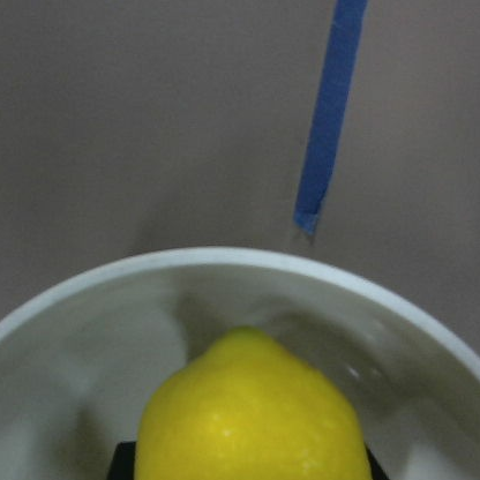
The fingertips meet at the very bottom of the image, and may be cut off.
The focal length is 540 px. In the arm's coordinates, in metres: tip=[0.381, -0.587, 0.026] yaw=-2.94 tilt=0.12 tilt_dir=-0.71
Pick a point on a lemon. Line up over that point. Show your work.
Lemon: pixel (252, 463)
Going straight down, the gripper lands at: (239, 468)
Error right in the picture ≈ 0.004 m
Error up in the picture ≈ 0.014 m
Picture right, in the arm's axes = (cos(yaw), sin(yaw)) = (cos(-2.94), sin(-2.94)) = (-0.980, -0.200)
Picture up, in the arm's axes = (-sin(yaw), cos(yaw)) = (0.200, -0.980)
Move = error right × picture right + error up × picture up = 0.004 × (-0.980, -0.200) + 0.014 × (0.200, -0.980) = (-0.001, -0.015) m
Target = tip + move = (0.381, -0.587) + (-0.001, -0.015) = (0.380, -0.602) m
Length of the move = √((-0.001)² + (-0.015)²) = 0.015 m
Lined up before moving (within 0.02 m)? 0.015 < 0.02, so yes
